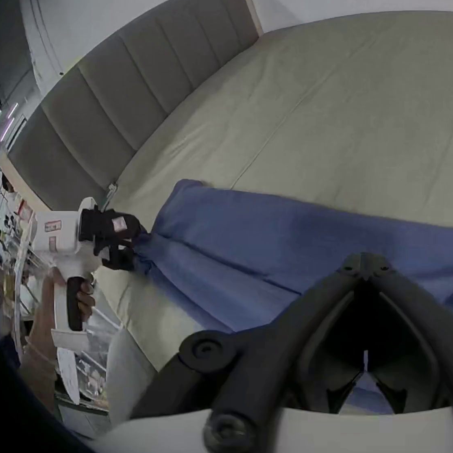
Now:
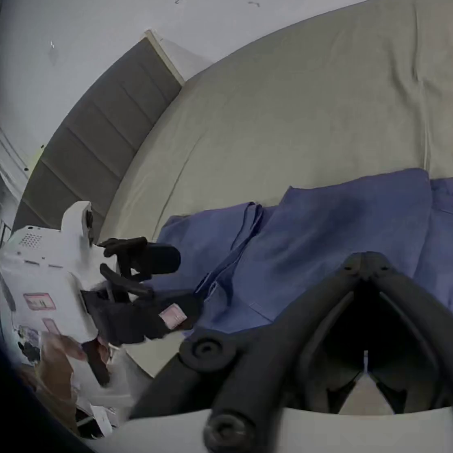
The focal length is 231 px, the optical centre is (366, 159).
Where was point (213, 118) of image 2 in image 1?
[320, 83]
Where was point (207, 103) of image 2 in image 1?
[305, 64]
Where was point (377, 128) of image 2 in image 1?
out of view
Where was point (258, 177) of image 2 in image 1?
[418, 185]
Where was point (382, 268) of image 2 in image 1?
on the gripper
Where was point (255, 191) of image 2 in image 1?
[417, 203]
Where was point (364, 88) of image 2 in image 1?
out of view
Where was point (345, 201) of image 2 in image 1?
out of view
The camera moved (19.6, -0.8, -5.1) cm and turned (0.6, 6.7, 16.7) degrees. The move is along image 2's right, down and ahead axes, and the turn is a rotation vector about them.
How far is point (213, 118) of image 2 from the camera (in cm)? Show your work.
In image 1: (320, 83)
Lens distortion: too large to triangulate
Depth ≈ 49.6 cm
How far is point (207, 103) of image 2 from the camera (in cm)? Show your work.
In image 1: (305, 64)
Lens distortion: too large to triangulate
Depth ≈ 58.0 cm
